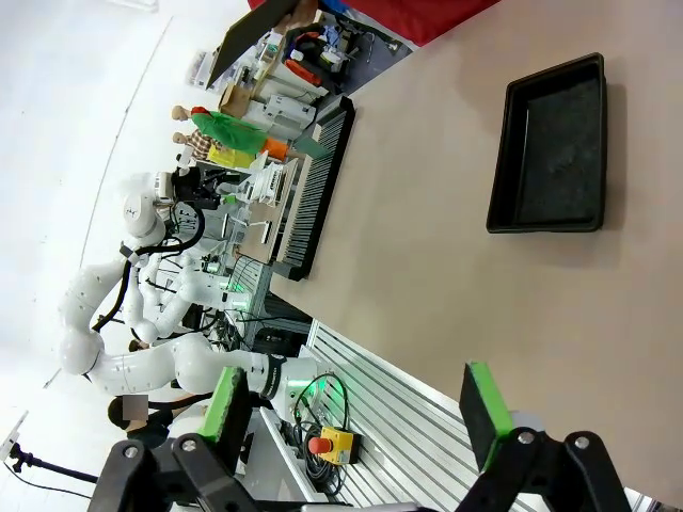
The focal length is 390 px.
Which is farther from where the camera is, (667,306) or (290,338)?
(290,338)

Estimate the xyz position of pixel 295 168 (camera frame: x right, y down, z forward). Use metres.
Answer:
(-0.257, -0.520, 2.017)

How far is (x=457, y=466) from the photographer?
0.54 metres

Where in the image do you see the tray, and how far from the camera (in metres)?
(549, 145), 0.350 metres

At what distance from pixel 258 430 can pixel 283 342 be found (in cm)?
134.5

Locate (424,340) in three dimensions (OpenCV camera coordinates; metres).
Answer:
(0.105, 0.099, 0.482)

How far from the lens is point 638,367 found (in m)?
0.23

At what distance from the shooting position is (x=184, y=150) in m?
4.84

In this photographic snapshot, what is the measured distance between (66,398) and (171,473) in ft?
16.48

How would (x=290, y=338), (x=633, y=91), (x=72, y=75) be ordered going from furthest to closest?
(x=72, y=75) → (x=290, y=338) → (x=633, y=91)

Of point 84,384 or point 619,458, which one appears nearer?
point 619,458

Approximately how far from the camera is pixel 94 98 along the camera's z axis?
4.26m

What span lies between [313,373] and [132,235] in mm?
626

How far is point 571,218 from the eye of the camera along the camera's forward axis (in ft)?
1.02

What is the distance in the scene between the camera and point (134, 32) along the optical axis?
4.34 metres

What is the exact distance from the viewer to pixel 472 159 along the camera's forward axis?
48.4cm

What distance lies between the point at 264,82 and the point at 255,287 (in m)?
3.91

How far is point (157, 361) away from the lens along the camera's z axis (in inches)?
35.67
